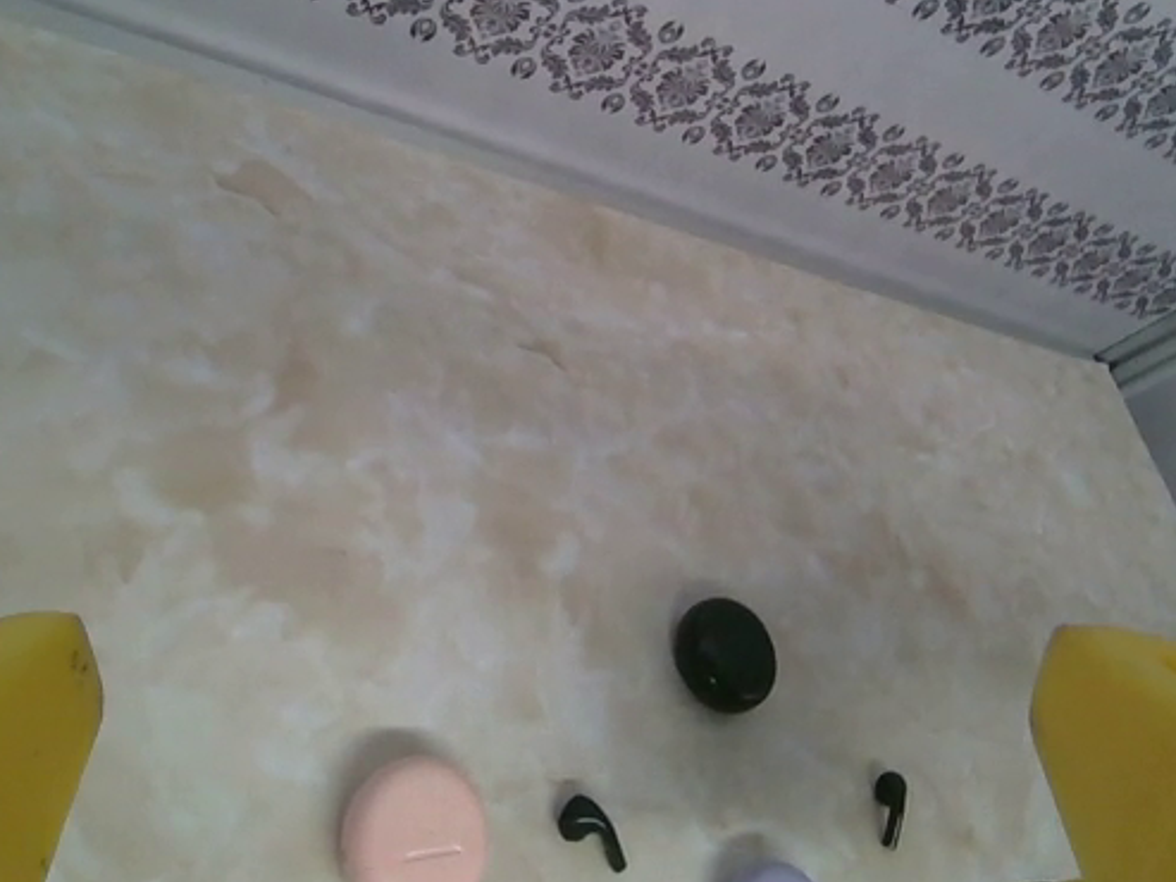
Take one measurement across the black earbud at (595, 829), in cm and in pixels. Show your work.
True size ≈ 2.7 cm
Edge pixels: (562, 808), (622, 847)
Apparent size = √((622 − 562)² + (847 − 808)²) = 72 px
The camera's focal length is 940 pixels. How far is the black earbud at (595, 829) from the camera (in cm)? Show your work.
Depth = focal length × true size / apparent size = 940 × 2.7 / 72 = 35.2 cm
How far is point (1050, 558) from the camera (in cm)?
61.4
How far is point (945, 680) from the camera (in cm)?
49.8
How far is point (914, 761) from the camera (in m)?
0.456
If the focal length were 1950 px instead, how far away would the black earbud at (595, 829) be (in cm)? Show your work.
Depth = focal length × true size / apparent size = 1950 × 2.7 / 72 = 73.1 cm
